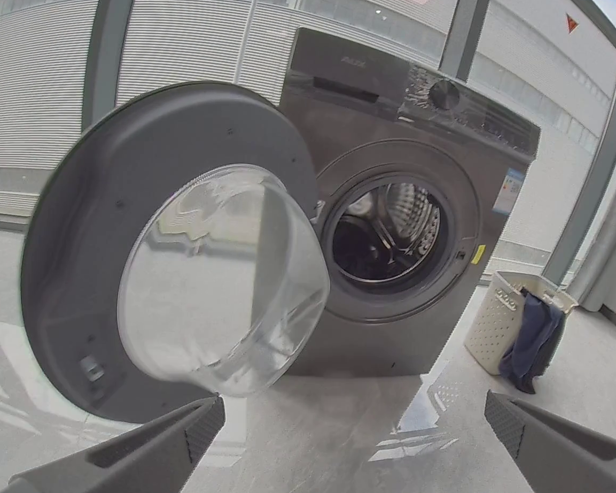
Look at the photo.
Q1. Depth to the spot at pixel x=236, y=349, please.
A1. It's about 16.7 in away.

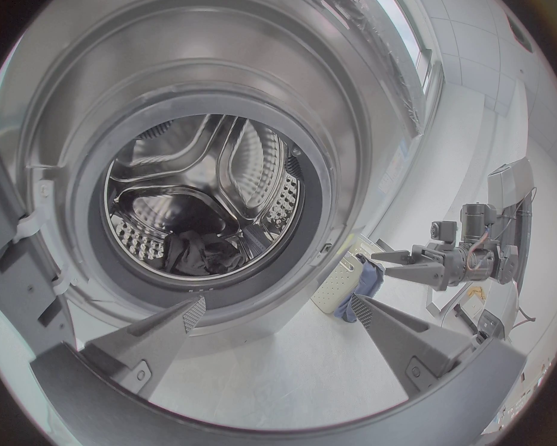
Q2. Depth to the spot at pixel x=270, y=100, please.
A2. It's about 3.7 in away.

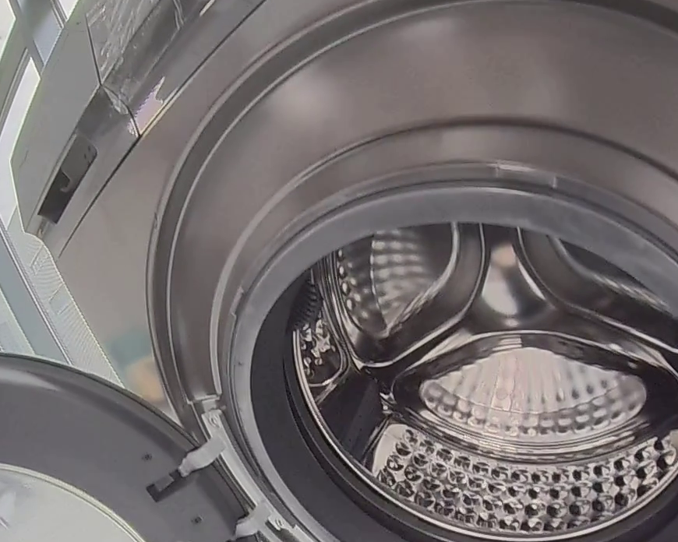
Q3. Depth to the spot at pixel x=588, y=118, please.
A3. It's about 5.2 in away.

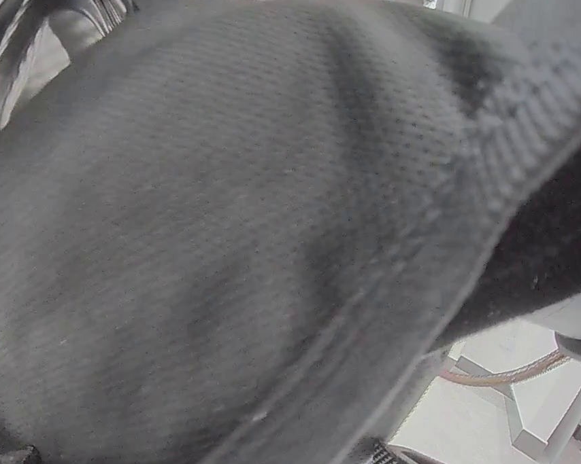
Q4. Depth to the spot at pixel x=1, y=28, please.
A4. It's about 10.4 in away.

